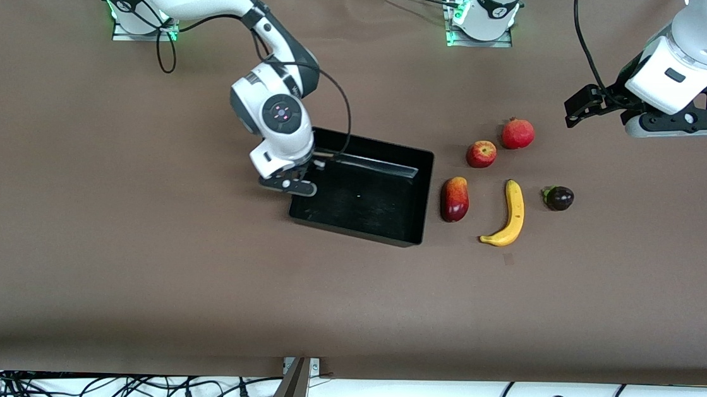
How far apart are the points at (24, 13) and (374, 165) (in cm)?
118.3
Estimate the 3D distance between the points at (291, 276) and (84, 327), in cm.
50.9
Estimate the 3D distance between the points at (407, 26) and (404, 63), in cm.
13.4
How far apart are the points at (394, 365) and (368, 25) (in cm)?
95.7
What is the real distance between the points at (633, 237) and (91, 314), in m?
1.379
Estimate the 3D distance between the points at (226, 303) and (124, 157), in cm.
49.2
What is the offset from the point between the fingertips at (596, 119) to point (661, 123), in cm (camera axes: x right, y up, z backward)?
-5.1, -3.2, 18.6
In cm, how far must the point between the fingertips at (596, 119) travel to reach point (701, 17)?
26.3
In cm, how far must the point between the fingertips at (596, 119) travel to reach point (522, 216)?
40.4
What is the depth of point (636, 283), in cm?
102.6
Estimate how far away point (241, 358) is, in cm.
96.7
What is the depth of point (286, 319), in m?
0.997
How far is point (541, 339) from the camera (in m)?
0.984
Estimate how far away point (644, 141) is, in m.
1.152
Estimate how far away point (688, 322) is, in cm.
99.7
